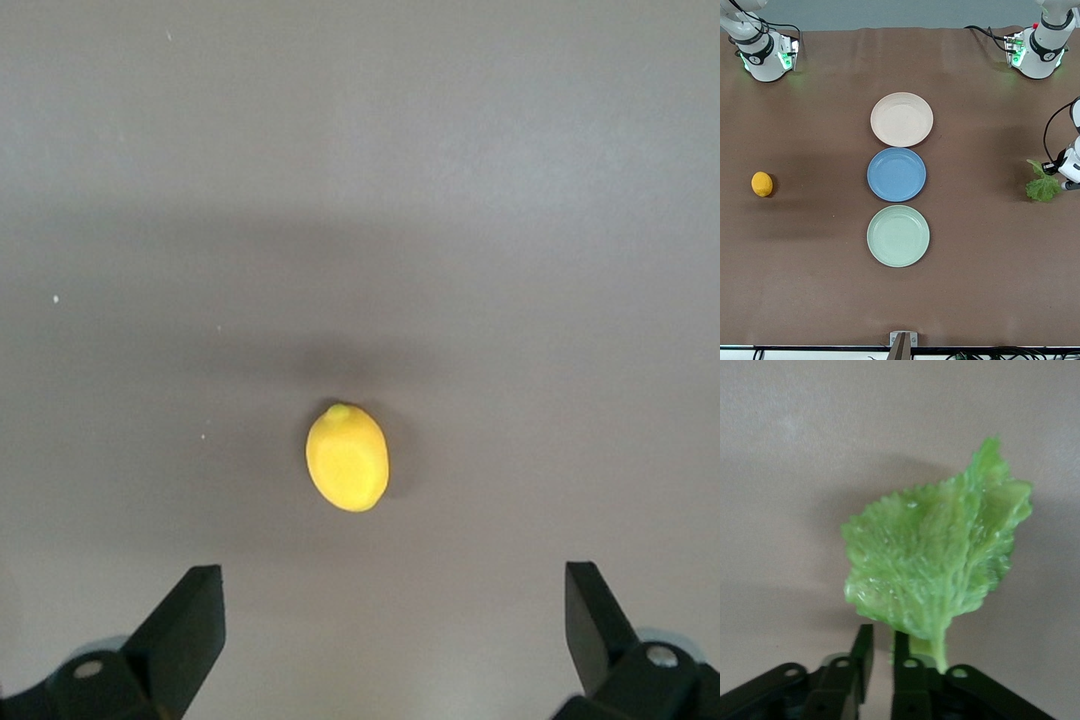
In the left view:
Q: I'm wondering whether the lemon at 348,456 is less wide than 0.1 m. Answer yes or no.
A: Yes
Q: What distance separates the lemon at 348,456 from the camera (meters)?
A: About 0.444 m
